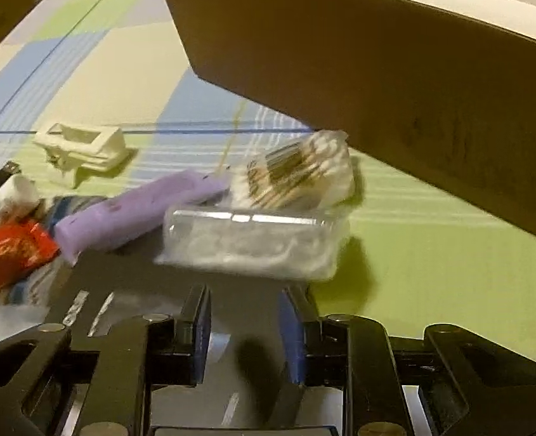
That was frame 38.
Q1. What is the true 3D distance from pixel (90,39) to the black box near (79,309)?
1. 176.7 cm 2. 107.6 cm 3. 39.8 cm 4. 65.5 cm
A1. 3.

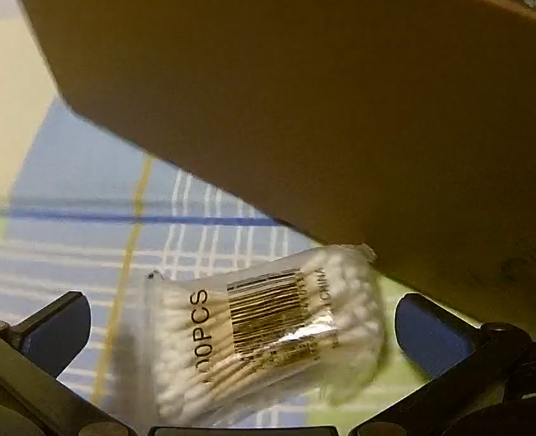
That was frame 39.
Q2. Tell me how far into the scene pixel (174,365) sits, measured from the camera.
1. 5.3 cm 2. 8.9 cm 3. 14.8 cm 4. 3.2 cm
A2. 3.

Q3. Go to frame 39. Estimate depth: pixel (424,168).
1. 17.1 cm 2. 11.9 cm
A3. 2.

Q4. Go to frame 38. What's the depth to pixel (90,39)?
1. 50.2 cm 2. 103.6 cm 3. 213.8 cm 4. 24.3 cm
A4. 1.

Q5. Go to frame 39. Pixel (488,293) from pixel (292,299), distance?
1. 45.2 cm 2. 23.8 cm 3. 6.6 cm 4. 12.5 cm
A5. 3.

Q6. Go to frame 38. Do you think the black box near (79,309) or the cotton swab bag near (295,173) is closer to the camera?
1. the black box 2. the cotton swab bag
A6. 1.

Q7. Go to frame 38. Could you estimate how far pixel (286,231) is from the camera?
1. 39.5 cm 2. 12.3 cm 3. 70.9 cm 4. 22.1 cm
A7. 4.

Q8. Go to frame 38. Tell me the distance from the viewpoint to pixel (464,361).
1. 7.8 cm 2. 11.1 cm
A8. 1.

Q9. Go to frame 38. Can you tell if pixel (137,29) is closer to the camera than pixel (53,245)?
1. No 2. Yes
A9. 1.

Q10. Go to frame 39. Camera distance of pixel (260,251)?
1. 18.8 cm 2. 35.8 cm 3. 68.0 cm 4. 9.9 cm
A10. 1.

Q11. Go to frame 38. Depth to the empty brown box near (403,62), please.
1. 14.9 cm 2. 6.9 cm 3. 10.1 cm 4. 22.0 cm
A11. 4.

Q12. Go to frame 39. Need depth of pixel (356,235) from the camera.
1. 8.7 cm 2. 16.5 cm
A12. 2.

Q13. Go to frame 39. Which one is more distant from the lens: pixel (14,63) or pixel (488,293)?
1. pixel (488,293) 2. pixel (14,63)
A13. 2.

